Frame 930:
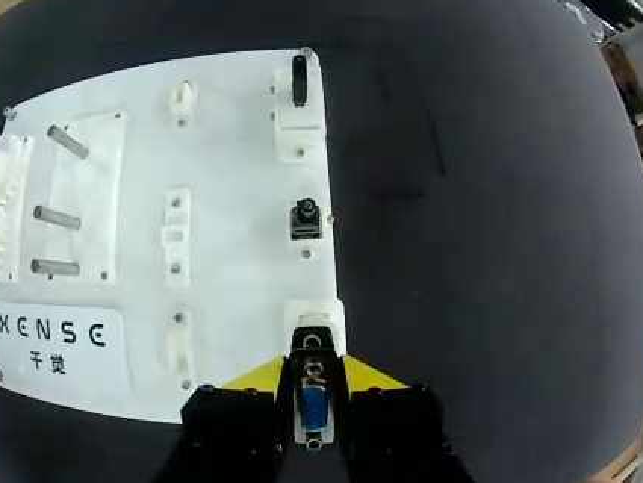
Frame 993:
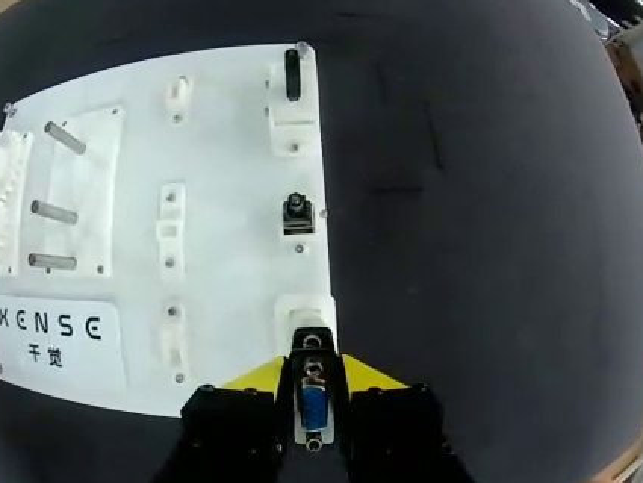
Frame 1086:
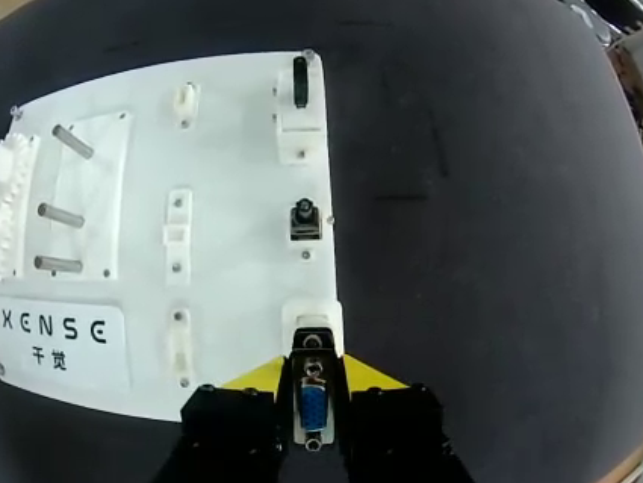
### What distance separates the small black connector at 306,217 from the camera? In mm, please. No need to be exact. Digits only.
167

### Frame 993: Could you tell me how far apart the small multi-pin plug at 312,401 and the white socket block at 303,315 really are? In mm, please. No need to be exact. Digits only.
58

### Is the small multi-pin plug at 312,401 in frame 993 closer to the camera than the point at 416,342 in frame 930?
yes

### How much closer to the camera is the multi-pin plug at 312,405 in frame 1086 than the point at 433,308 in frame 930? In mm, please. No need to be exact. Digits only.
106

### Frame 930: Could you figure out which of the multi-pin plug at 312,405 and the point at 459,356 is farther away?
point at 459,356

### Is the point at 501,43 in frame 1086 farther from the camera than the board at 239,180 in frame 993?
yes

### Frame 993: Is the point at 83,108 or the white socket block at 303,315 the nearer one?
white socket block at 303,315

